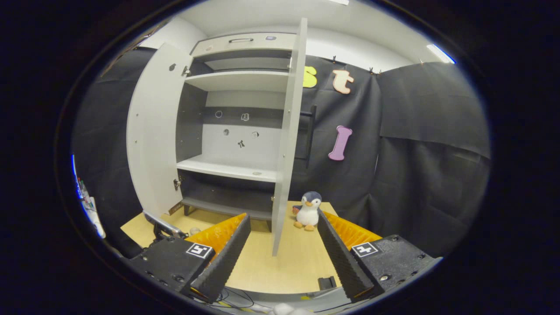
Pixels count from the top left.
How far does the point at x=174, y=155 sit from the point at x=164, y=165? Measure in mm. 82 mm or so.
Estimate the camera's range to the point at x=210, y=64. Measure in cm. Roughly 53.9 cm.
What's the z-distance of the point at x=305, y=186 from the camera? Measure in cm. That's 112.6 cm.
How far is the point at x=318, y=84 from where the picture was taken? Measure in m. 0.950 m.
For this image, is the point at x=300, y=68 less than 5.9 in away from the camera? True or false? False
